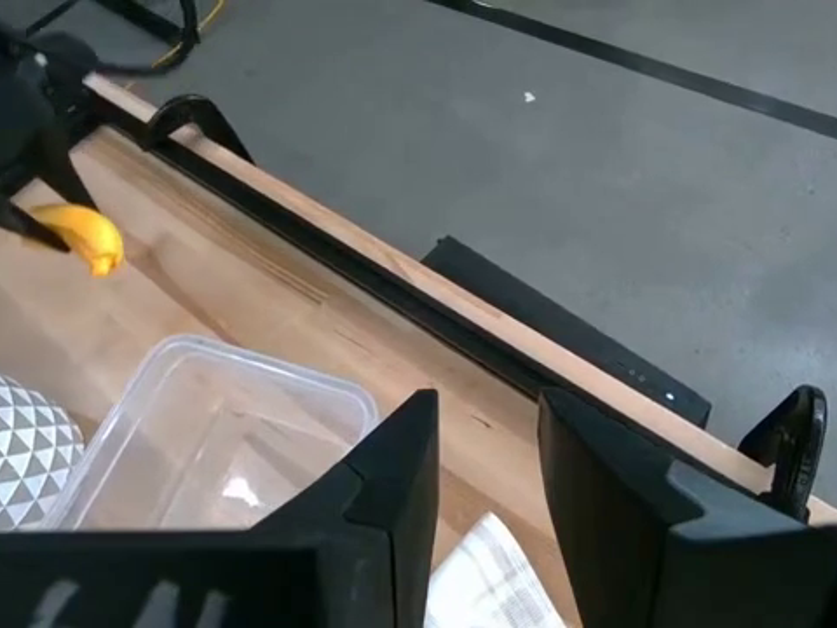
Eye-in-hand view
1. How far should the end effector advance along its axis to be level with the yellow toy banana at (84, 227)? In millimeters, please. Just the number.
276
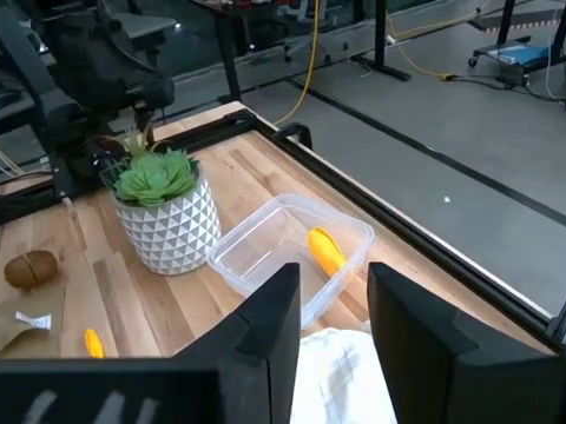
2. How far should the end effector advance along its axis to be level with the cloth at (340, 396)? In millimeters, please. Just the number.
187
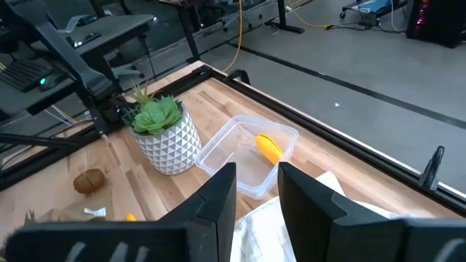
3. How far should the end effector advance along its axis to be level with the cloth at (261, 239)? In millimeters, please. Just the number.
187
